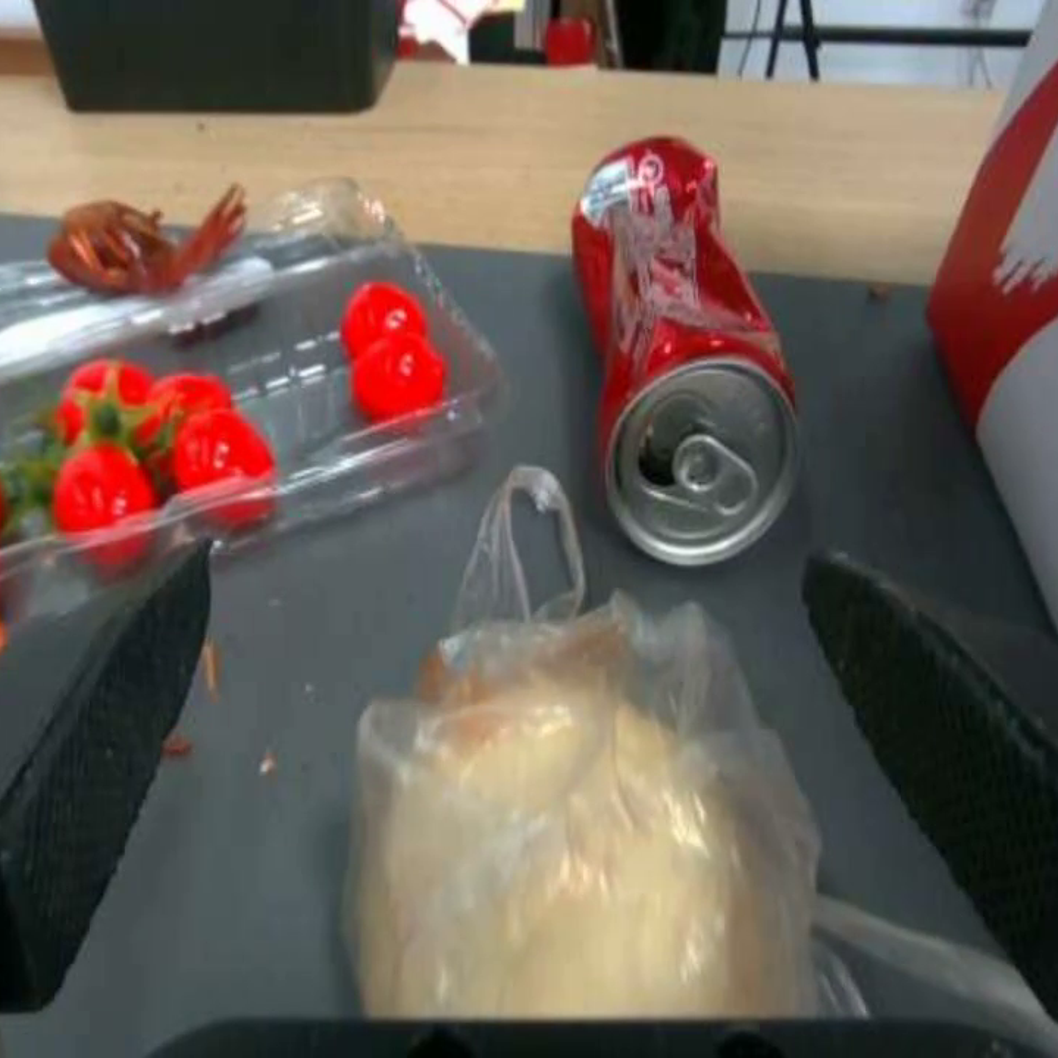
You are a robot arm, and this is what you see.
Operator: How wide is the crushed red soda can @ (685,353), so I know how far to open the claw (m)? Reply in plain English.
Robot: I'd say 0.052 meters.
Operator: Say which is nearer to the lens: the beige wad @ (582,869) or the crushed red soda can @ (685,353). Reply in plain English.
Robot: The beige wad, I think.
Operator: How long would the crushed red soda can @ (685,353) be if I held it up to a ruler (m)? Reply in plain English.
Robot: Roughly 0.143 meters at its longest.
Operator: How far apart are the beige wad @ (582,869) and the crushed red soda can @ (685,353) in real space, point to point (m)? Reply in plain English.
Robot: Roughly 0.121 meters in a straight line.
